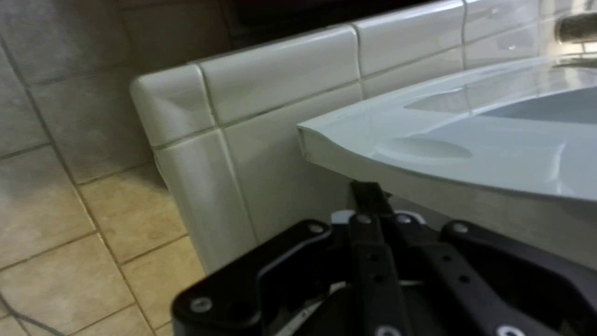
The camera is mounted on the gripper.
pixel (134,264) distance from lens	120.7 centimetres
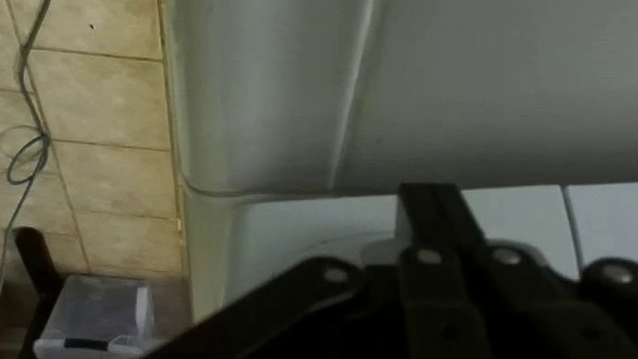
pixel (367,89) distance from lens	18.4 centimetres
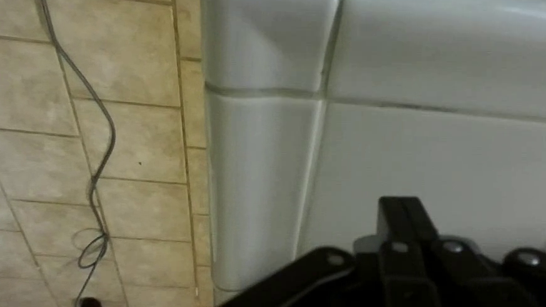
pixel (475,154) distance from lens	22.5 centimetres
